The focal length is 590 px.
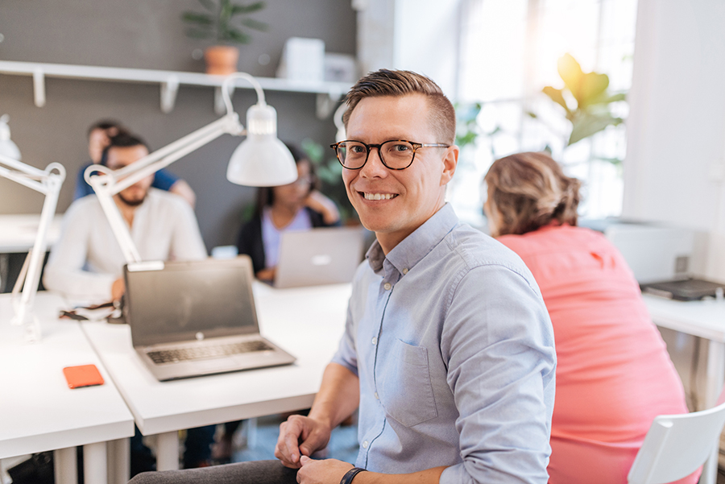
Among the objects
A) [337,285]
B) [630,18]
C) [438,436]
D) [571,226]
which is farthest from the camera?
[630,18]

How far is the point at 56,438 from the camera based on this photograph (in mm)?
1165

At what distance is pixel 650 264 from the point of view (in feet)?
8.44

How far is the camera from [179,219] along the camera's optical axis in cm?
276

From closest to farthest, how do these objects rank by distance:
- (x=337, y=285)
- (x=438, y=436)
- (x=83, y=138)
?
(x=438, y=436) → (x=337, y=285) → (x=83, y=138)

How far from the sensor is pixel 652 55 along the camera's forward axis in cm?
292

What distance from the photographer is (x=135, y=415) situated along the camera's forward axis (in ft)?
4.15

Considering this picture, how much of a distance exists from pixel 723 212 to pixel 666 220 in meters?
0.29

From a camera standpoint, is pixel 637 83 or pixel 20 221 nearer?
pixel 637 83

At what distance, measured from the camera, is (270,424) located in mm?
2887

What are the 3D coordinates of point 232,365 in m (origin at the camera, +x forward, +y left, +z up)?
(1.52, 0.33, -0.32)

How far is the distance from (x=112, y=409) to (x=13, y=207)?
3.13 metres

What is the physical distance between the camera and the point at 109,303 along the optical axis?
6.48 feet

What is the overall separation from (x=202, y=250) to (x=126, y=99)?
1.74m

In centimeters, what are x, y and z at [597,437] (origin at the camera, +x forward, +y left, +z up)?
(137, -54, -45)

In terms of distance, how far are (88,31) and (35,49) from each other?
1.14ft

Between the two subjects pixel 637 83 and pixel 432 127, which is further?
pixel 637 83

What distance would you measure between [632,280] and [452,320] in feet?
2.93

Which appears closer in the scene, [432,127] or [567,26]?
[432,127]

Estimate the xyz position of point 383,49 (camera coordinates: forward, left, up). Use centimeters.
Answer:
(451, -16, 146)

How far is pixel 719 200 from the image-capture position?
267 cm

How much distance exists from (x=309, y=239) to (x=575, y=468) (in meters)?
1.37

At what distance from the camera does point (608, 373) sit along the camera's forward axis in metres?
1.41
